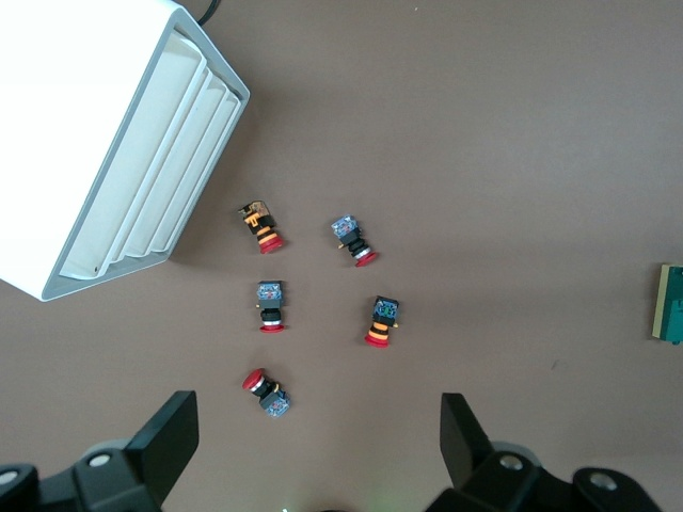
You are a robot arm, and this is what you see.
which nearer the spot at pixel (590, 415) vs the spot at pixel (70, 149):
spot at pixel (70, 149)
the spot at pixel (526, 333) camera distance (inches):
27
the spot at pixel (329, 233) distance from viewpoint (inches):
26
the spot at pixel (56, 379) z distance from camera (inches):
26
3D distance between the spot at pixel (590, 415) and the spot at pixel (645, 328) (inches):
7
